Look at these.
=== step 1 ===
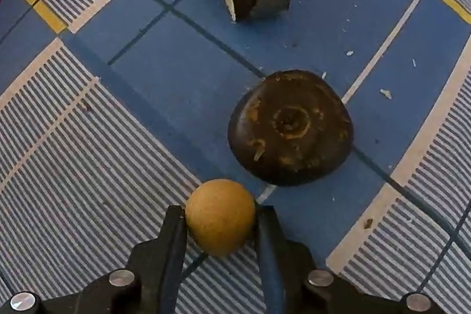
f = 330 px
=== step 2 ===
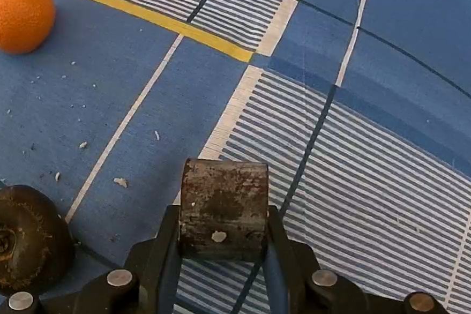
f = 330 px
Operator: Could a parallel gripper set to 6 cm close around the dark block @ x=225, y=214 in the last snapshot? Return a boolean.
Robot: true
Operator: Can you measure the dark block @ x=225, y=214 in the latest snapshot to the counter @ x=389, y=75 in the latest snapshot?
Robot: The vector from the dark block @ x=225, y=214 in the latest snapshot to the counter @ x=389, y=75 in the latest snapshot has a length of 11 cm.
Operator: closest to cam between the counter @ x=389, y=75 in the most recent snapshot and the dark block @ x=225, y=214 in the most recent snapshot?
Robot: Out of the counter @ x=389, y=75 in the most recent snapshot and the dark block @ x=225, y=214 in the most recent snapshot, closest to the camera is the dark block.
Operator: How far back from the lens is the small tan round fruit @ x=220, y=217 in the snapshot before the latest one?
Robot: Relative to the camera, the small tan round fruit @ x=220, y=217 in the snapshot before the latest one sits at a depth of 10 cm.
